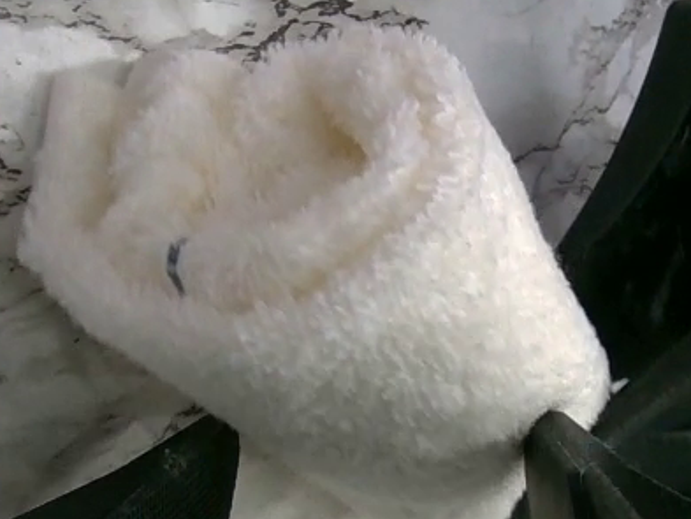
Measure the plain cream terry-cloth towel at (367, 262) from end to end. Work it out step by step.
Physical size ≈ 12.1 cm
Opposite edges: (56, 79), (604, 402)
Size in pixels = sqrt((604 - 56)^2 + (402 - 79)^2) = 636 px
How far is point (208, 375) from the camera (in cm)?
12.0
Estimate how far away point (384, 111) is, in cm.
12.0
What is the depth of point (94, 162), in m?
0.132
